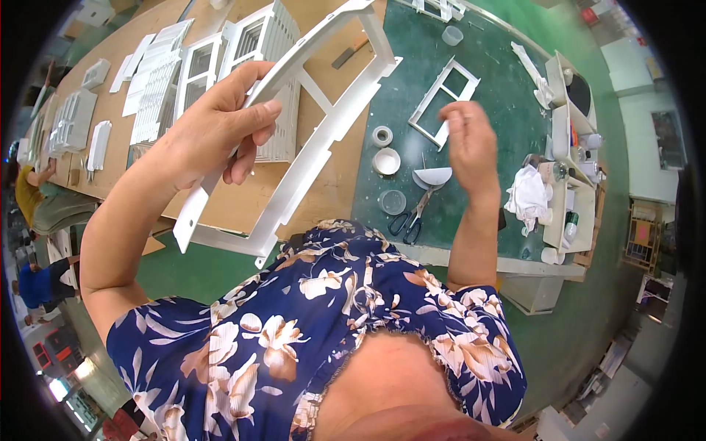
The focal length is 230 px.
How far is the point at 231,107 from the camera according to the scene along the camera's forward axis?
0.435 feet

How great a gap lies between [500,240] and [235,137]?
0.81 m

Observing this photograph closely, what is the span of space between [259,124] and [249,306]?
0.17 meters

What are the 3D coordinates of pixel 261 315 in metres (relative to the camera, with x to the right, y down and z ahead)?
(-0.084, 0.092, 0.194)

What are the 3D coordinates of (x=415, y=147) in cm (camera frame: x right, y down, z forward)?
(18.7, -20.5, 59.1)

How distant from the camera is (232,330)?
17.2 centimetres

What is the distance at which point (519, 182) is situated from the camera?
609mm

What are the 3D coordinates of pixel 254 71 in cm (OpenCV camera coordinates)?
(-7.5, -12.0, 14.0)

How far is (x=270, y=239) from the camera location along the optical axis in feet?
0.82

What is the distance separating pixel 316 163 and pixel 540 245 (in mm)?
957

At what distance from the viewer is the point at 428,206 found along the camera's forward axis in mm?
612

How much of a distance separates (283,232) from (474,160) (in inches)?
19.71

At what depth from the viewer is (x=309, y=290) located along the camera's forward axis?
23.0 centimetres

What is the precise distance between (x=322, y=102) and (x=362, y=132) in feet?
1.24

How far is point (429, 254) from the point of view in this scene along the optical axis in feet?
2.05

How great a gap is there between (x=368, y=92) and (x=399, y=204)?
357 mm

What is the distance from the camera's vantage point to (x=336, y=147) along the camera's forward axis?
567mm

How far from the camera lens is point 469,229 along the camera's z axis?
0.28 metres
